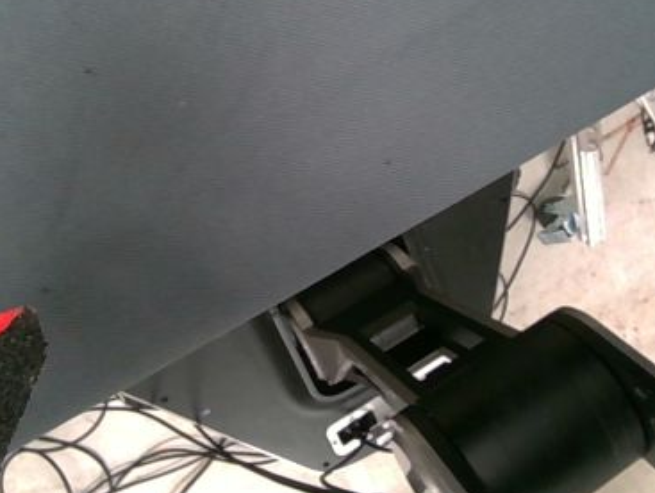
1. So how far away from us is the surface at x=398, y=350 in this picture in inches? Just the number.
31.1
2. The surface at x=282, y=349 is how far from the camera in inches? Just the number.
36.0
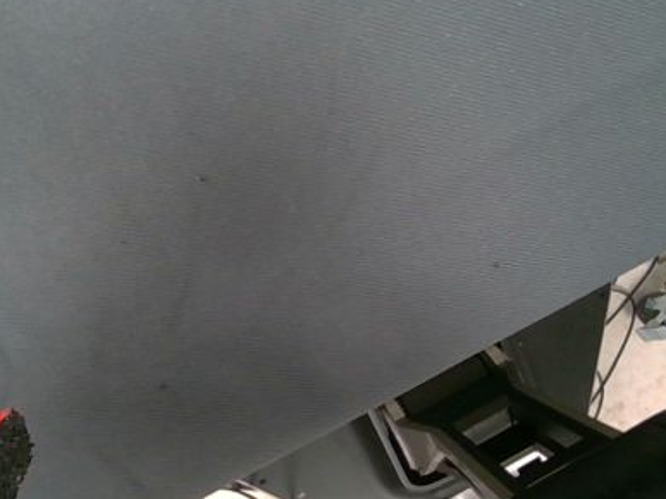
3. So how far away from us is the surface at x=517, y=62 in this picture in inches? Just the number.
7.7
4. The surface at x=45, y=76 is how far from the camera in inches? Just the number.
6.4
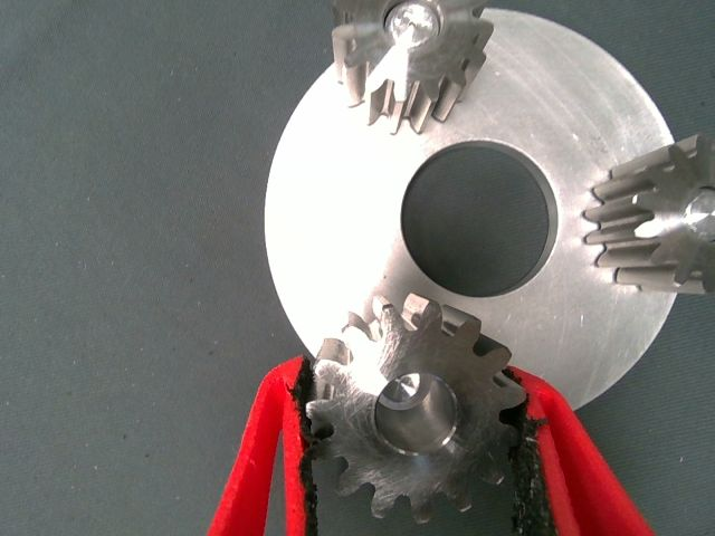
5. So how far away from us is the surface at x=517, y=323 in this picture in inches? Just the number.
5.2
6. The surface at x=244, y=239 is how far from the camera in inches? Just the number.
5.4
